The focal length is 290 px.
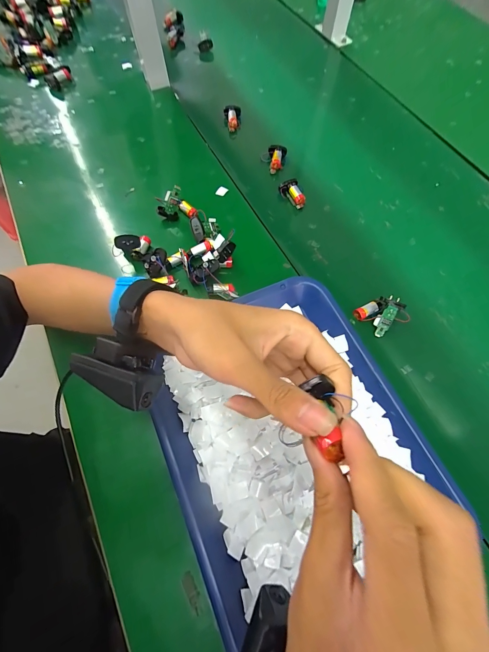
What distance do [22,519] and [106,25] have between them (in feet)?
3.233

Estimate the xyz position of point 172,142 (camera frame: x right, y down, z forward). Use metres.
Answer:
(-0.133, -0.337, 0.525)

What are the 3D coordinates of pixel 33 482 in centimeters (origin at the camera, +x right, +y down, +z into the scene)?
(-19.1, 14.2, 25.9)

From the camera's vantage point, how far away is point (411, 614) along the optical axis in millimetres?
90

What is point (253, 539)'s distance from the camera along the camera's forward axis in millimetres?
275

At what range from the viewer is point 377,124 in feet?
1.870

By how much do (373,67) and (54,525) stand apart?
0.964m

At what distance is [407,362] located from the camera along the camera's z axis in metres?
0.372

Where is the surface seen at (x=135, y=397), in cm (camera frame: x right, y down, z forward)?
(-7.5, 5.0, 19.7)

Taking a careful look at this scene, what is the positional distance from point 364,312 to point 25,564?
433mm

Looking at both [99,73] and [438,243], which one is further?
[99,73]

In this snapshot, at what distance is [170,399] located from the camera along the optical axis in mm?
324

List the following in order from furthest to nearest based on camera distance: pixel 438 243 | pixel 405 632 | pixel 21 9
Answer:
pixel 21 9
pixel 438 243
pixel 405 632

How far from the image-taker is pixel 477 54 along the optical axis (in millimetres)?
633

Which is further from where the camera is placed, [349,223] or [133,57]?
[133,57]

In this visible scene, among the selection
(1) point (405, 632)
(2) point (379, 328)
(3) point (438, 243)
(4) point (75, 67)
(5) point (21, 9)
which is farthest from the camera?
(5) point (21, 9)

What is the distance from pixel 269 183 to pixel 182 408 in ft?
1.333

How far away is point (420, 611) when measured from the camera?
0.296 ft

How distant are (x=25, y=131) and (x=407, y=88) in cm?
77.5

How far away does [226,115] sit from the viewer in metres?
0.554

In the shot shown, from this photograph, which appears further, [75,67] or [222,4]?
[222,4]

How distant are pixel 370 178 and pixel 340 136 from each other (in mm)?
116

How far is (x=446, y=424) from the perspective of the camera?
0.340 metres
